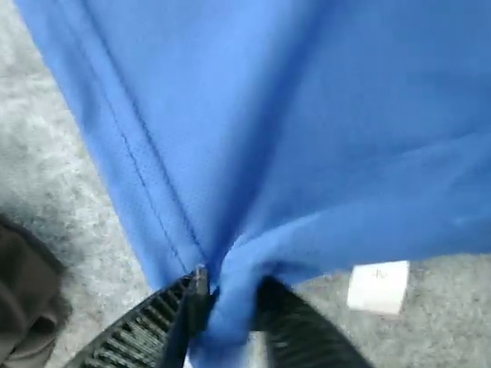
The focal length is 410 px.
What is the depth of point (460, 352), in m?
0.143
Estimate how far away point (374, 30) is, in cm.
11.7
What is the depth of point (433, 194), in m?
0.120
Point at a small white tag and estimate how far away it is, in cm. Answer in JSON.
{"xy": [377, 285], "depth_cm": 13.9}
